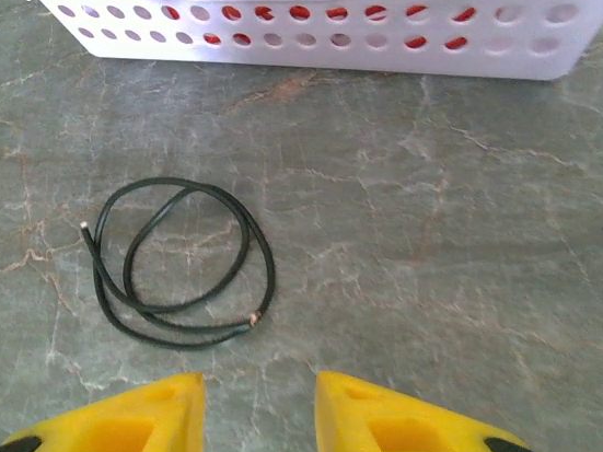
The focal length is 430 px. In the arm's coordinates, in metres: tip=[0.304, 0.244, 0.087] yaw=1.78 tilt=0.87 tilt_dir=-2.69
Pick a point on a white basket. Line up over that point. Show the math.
White basket: at (533, 24)
Going straight down, the gripper lands at: (314, 396)
Error right in the image ≈ 0.087 m
Error up in the image ≈ 0.116 m
Image right, in the arm's axes = (cos(yaw), sin(yaw)) = (cos(1.78), sin(1.78)) = (-0.208, 0.978)
Image up, in the arm's axes = (-sin(yaw), cos(yaw)) = (-0.978, -0.208)
Move = error right * image right + error up * image up = 0.087 * (-0.208, 0.978) + 0.116 * (-0.978, -0.208) = (-0.132, 0.061) m
Goal = tip + move = (0.304, 0.244) + (-0.132, 0.061) = (0.172, 0.305) m
Distance to move = sqrt((-0.132)^2 + 0.061^2) = 0.145 m
Lined up before moving (within 0.02 m)? 0.145 >= 0.02, so no
